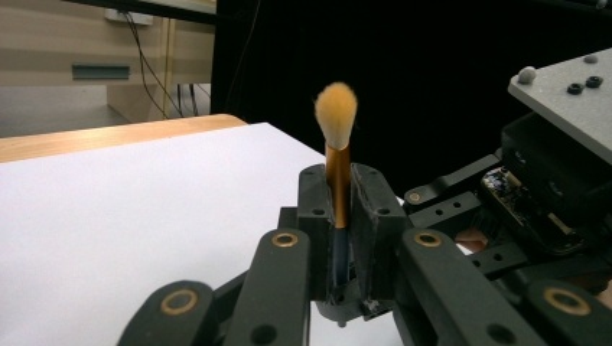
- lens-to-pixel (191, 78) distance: 1626 millimeters
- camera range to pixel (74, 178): 321 millimeters
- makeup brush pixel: (335, 108)
